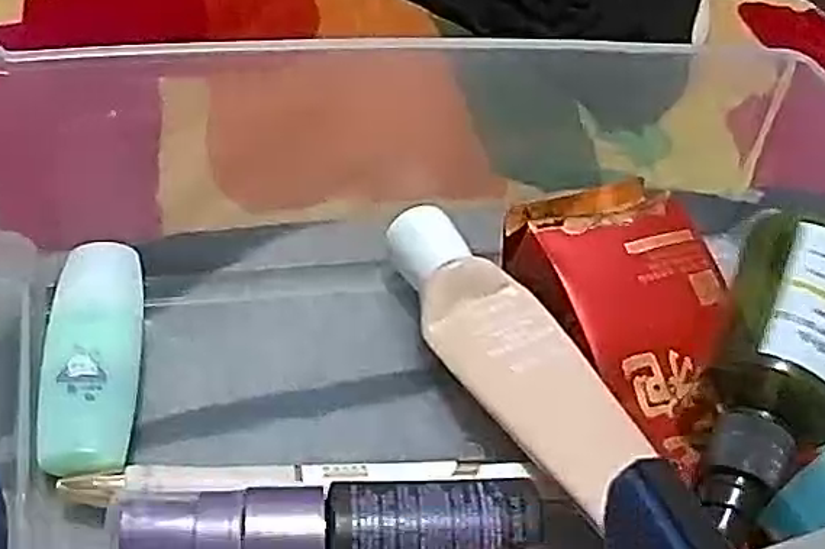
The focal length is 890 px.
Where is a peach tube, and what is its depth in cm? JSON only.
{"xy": [524, 357], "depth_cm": 21.4}
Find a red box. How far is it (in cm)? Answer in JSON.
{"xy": [627, 300], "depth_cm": 22.9}
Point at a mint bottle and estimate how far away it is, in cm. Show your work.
Pixel: (93, 357)
Endpoints: (41, 357), (142, 365)
Size in pixels = √((142 − 41)² + (365 − 357)²) = 101 px
True size ≈ 2.5 cm
Depth = focal length × true size / size in pixels = 890 × 2.5 / 101 = 22.0 cm
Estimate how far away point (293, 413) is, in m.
0.221
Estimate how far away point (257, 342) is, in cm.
23.8
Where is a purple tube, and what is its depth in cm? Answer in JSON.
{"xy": [322, 523], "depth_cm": 16.8}
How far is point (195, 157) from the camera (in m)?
0.233
